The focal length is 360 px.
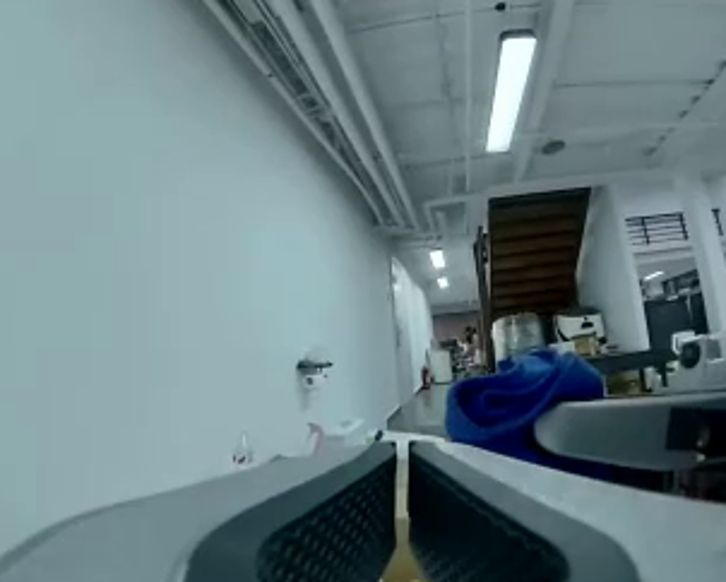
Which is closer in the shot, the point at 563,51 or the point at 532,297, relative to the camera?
the point at 563,51

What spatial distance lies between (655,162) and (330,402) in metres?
3.990

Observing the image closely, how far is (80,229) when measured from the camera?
0.838 metres

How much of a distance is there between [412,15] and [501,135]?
1.061 m

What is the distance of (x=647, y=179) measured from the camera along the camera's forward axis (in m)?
3.092

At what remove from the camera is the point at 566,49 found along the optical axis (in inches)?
73.88

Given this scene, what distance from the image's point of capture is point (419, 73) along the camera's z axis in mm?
2184

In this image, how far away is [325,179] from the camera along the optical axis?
108.14 inches

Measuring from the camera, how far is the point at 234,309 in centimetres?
148.6

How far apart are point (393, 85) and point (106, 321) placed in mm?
2254

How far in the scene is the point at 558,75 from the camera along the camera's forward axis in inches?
83.80

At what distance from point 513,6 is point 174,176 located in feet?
6.429

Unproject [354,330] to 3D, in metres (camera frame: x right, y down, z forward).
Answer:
(-0.073, 0.330, 3.026)

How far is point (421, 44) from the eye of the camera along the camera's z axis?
1926 millimetres

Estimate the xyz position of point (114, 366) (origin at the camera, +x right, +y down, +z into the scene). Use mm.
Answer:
(-674, 209, 901)

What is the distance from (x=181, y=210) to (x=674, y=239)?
4940 mm

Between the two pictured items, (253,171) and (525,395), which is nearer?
(525,395)

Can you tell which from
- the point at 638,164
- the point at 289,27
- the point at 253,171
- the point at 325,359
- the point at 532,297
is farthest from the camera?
the point at 532,297

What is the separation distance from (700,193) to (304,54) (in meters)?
4.129

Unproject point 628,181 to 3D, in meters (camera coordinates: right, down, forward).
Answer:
(2.800, -1.152, 3.146)

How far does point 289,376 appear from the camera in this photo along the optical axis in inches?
73.19

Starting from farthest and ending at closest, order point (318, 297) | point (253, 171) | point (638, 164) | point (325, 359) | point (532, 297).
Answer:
point (532, 297)
point (638, 164)
point (318, 297)
point (325, 359)
point (253, 171)

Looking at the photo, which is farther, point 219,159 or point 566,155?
point 566,155
